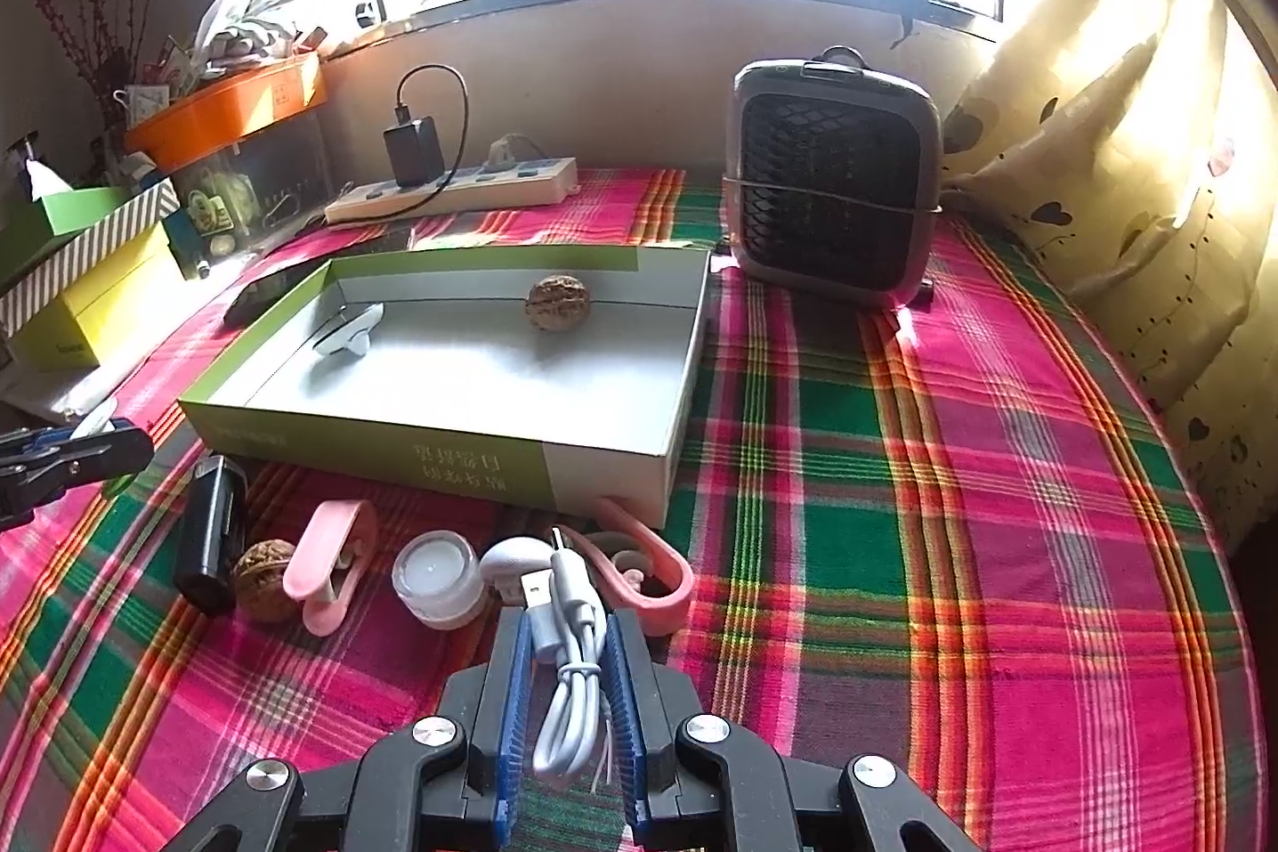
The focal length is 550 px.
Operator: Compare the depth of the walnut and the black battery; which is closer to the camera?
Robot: The black battery.
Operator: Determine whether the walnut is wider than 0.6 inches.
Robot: Yes.
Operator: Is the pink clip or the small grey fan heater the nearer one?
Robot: The pink clip.
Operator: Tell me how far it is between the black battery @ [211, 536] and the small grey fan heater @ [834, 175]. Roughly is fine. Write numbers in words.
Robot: Thirteen inches.
